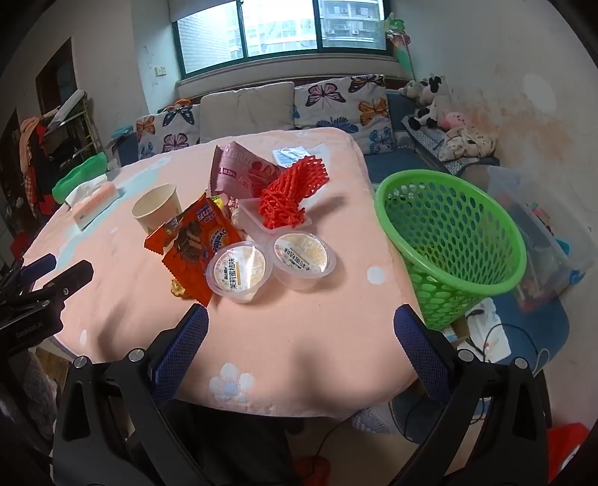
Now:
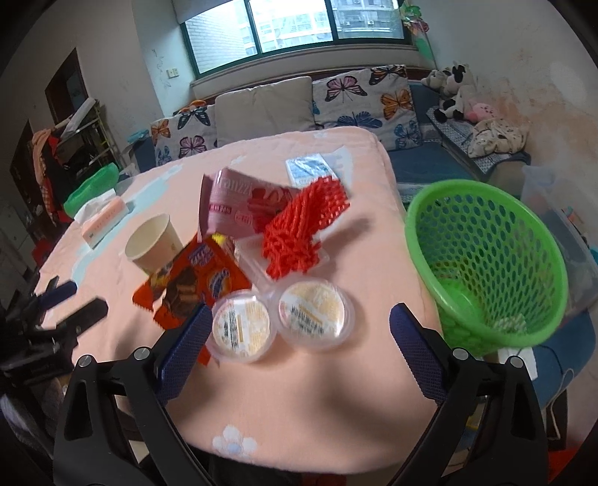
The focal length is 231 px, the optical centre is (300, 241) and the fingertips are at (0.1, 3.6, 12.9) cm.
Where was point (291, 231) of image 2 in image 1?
[283, 193]
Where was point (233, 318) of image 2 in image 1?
[232, 264]
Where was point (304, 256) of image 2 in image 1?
[293, 213]
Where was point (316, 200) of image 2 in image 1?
[303, 173]
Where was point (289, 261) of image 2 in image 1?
[281, 215]
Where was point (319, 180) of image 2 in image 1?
[305, 157]
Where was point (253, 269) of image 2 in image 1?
[251, 222]
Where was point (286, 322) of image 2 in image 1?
[281, 258]
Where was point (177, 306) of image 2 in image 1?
[185, 249]
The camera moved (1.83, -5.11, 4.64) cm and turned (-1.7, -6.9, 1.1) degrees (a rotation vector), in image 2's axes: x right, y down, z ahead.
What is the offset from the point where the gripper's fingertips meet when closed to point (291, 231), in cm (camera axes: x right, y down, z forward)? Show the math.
Same point in image 1: (283, 193)
Lens distortion: small
Corrected for the turn = (283, 193) rotated by (1.7, 6.9, -1.1) degrees = (310, 186)
Parallax in y = 186 - 231 = -45 px
Pixels from centre = 186 - 241 = -55 px
Depth = (focal length · move down - pixels from centre · move ahead) / parallax = (231 · (-5.11) - (-55) · 4.64) / (-45) = (-1180.41 - (-255.2)) / (-45) = -925.21 / (-45) = 20.6 cm
Right of the camera = (x - centre x) · depth / focal length = (291 - 300) · 20.6 / 231 = -0.8 cm
Down from the camera = (y - centre y) · depth / focal length = (231 - 241) · 20.6 / 231 = -0.9 cm
From the fingertips = (right, down, depth) - fingertips = (-0.8, -0.9, 20.6) - (0.1, 3.6, 12.9) = (-0.9, -4.5, 7.7) cm
Would the fingertips close on that exact spot? no
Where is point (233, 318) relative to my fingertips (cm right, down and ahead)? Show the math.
Same point in image 1: (232, 264)
Lens distortion: too large to triangulate
Depth ≈ 19.2 cm
Right of the camera ≈ -6.0 cm
Down from the camera ≈ 6.9 cm
From the fingertips = (right, down, depth) - fingertips = (-6.0, 6.9, 19.2) - (0.1, 3.6, 12.9) = (-6.1, 3.3, 6.3) cm
Would the fingertips close on that exact spot? no
